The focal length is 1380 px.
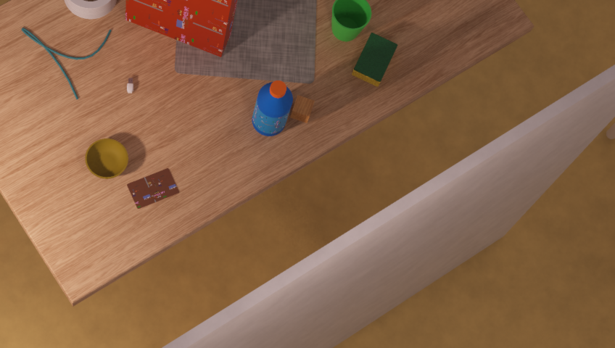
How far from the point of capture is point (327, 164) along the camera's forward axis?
3548 millimetres

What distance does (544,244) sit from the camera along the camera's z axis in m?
3.555

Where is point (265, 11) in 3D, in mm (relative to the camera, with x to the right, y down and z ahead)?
(-84, -325, 2758)

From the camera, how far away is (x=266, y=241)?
11.341 feet

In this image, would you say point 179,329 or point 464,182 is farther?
point 179,329

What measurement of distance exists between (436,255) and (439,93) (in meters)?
0.769

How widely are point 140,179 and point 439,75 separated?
0.637 meters

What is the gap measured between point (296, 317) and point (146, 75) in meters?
0.567

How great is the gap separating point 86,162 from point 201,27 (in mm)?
335

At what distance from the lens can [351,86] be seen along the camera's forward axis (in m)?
2.730

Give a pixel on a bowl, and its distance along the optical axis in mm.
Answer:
(106,158), 2608 mm

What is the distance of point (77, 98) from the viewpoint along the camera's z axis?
2.644 meters

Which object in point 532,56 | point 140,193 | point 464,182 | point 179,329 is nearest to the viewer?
point 464,182

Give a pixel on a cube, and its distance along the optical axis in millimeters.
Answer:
(302, 109), 2662 millimeters

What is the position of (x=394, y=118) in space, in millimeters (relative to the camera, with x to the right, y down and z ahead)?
(228, -146, 3616)

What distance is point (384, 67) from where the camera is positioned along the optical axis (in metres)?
2.720

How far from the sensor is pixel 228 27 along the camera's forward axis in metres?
2.616

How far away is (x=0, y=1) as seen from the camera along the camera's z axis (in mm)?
3576

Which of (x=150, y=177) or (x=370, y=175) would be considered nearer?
(x=150, y=177)
